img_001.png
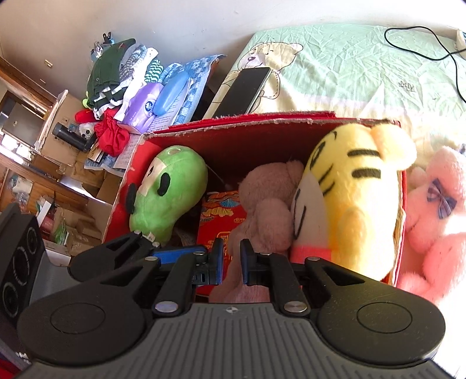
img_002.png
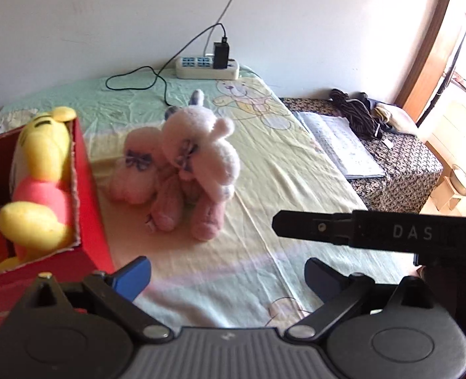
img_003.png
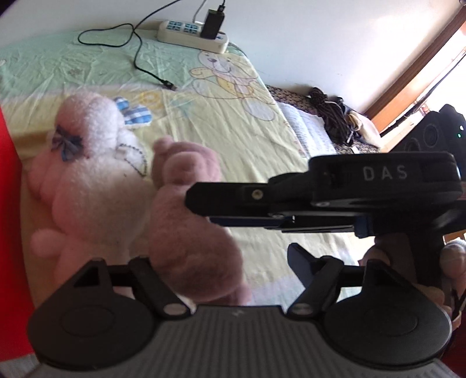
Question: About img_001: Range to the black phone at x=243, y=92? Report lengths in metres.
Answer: 0.384 m.

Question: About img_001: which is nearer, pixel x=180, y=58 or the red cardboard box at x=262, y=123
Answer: The red cardboard box at x=262, y=123.

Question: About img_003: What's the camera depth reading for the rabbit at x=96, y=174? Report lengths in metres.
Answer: 0.116 m.

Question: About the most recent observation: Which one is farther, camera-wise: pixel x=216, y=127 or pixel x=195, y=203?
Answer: Pixel x=216, y=127.

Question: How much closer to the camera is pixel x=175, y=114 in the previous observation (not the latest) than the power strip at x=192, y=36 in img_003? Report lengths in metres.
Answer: 0.096 m.

